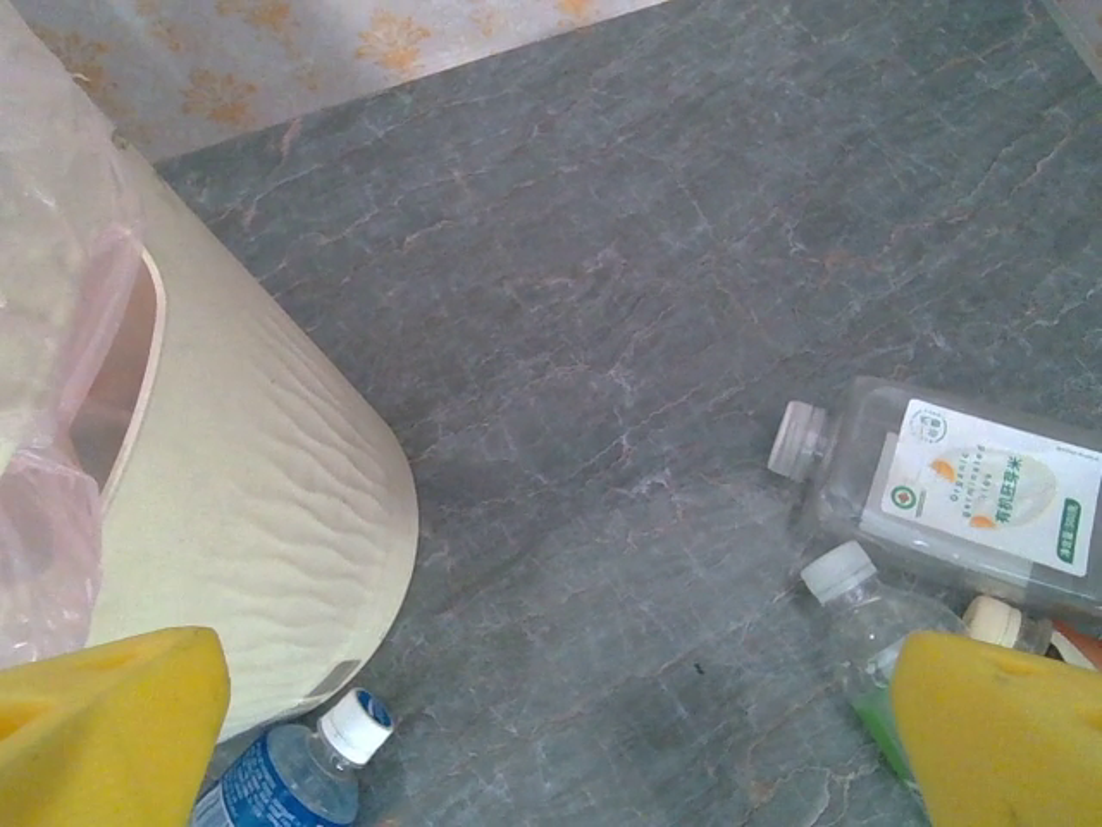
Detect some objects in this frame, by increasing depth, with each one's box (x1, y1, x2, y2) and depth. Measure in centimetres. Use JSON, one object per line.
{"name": "pink plastic bag", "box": [0, 0, 141, 667], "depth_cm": 14.4}
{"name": "cream trash can", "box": [74, 150, 418, 739], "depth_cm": 22.0}
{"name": "clear green plastic bottle", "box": [801, 541, 966, 789], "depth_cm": 30.7}
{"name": "bottle with beige cap", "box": [963, 596, 1102, 672], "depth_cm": 31.1}
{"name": "clear rectangular plastic bottle", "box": [770, 377, 1102, 619], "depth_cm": 31.4}

